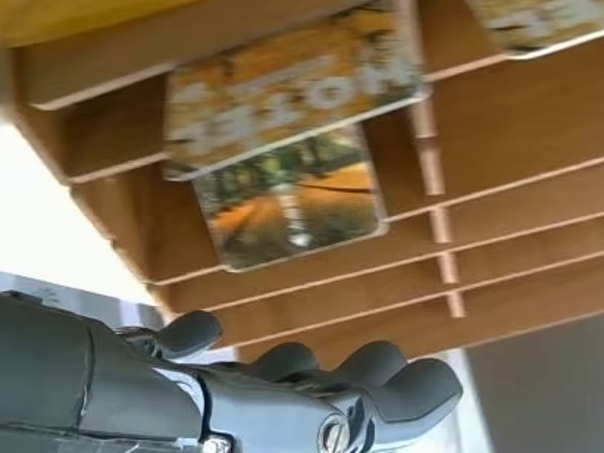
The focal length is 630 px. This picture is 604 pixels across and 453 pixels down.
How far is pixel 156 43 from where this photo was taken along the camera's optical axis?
153mm

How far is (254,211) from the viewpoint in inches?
8.05

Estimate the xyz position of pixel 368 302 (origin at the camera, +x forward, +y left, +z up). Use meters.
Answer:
(0.245, -0.025, -0.029)

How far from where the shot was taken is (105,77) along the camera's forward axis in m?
0.154

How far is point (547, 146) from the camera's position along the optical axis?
19.7 centimetres

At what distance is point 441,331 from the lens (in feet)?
0.858

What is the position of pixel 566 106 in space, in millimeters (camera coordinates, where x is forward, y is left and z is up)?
(199, -83, 38)

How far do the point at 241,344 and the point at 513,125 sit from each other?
0.434 ft

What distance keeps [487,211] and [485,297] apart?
0.052 m

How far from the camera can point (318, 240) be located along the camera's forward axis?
0.676 feet

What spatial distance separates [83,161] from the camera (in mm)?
176

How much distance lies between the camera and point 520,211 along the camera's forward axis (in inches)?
8.56

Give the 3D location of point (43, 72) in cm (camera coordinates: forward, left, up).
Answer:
(15.8, 6.6, 3.9)

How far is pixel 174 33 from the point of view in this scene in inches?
6.00
